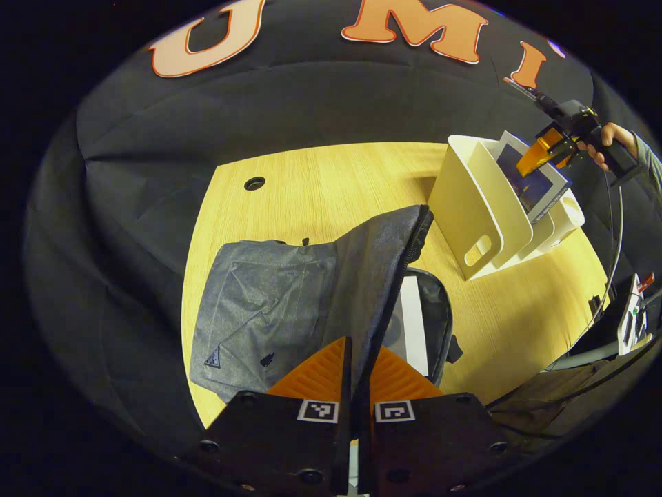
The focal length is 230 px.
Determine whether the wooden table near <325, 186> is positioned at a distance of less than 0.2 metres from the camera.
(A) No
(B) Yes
(A) No
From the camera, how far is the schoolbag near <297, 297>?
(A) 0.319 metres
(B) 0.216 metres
(A) 0.319 metres
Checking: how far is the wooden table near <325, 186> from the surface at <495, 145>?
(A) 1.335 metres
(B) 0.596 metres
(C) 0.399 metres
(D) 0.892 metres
(C) 0.399 metres
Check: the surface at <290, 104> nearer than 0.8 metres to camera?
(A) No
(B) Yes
(B) Yes
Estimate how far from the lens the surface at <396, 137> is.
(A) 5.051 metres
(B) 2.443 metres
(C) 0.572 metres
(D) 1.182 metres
(C) 0.572 metres
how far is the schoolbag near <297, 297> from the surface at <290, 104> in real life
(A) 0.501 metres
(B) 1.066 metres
(A) 0.501 metres
